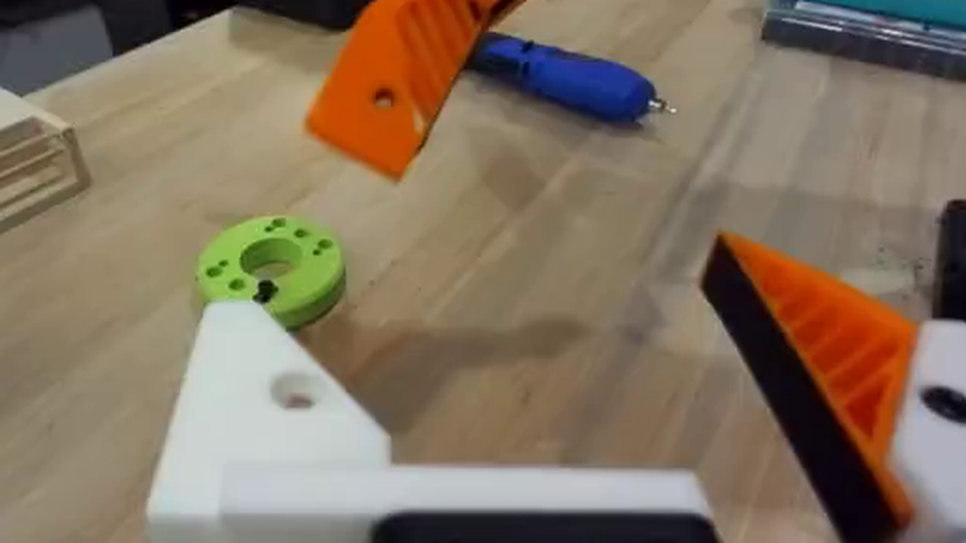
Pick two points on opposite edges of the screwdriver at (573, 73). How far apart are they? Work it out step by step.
True size ≈ 4.2 cm
Edge pixels: (564, 103), (580, 55)
Size in pixels = √((580 - 564)² + (103 - 55)²) = 51 px
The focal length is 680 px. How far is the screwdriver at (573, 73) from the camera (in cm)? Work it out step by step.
Distance from the camera = focal length × true size / size in pixels = 680 × 4.2 / 51 = 56.0 cm
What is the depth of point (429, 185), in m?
0.511
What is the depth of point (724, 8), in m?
0.780
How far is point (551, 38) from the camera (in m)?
0.723
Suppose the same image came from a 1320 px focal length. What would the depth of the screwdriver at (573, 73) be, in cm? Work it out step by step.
Distance from the camera = focal length × true size / size in pixels = 1320 × 4.2 / 51 = 108.7 cm
